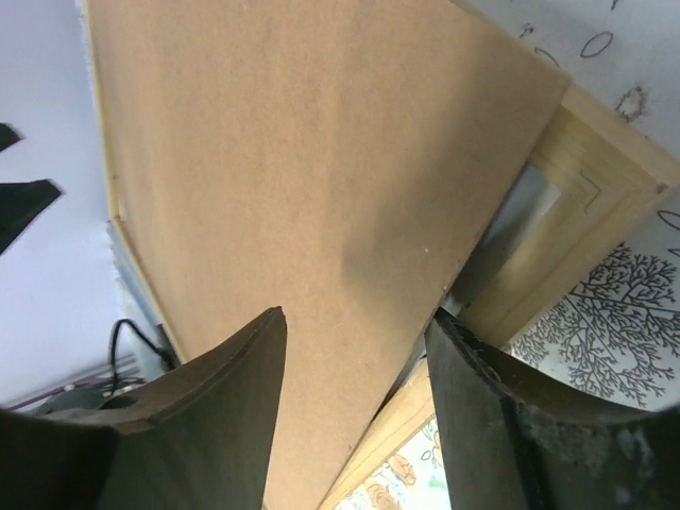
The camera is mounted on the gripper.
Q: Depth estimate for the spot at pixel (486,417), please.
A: 3.0 in
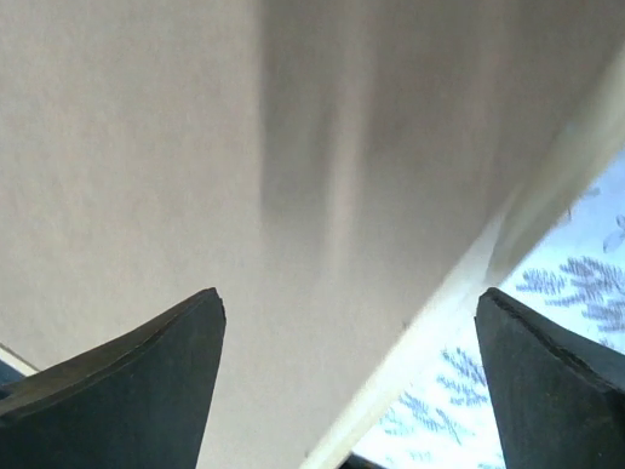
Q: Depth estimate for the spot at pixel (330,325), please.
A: 8.6 in
